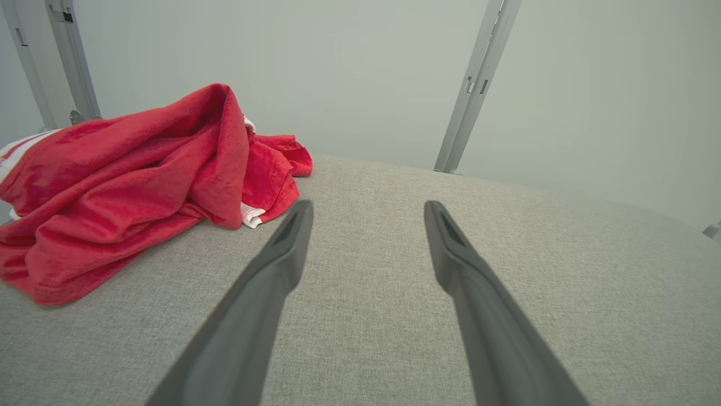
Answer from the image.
[INFO] depth of point (234, 238): 26.1 centimeters
[INFO] the garment seen at (124, 180)/point (600, 301) closer to camera: the garment seen at (124, 180)
[INFO] distance from camera to point (192, 140): 23.7 centimeters
[INFO] point (479, 357) camera depth: 6.4 centimeters
[INFO] depth order point (95, 371) vs point (503, 51) - farther: point (503, 51)
[INFO] point (648, 330) depth from viewpoint: 24.7 centimeters
